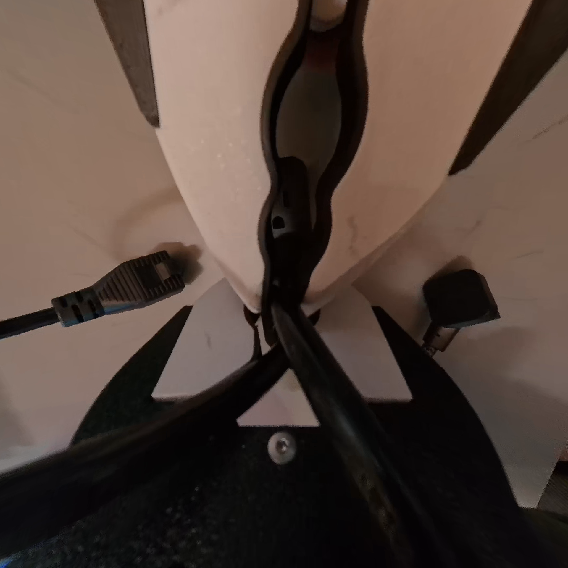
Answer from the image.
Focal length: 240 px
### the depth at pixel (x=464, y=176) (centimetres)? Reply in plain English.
Estimated at 15.0cm.

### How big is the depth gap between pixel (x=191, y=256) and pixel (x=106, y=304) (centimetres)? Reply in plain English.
That's about 3.5cm.

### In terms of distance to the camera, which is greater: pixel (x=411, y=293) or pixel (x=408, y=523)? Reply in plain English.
Pixel (x=411, y=293), I'd say.

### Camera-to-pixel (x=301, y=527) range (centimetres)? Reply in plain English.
3.9cm from the camera.

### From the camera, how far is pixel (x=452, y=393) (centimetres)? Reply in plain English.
That's 6.4cm.

